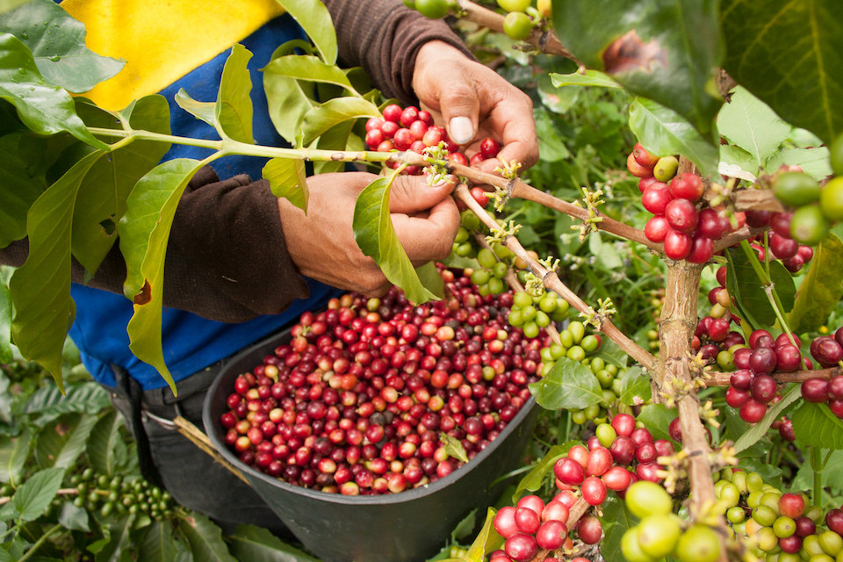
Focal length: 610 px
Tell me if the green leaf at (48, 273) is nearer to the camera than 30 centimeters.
No
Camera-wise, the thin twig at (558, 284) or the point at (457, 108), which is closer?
thin twig at (558, 284)
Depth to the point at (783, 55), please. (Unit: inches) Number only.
10.4
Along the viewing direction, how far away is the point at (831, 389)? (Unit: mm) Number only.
364
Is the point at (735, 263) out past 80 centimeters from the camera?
No
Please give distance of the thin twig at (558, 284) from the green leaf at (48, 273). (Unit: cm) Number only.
37.1
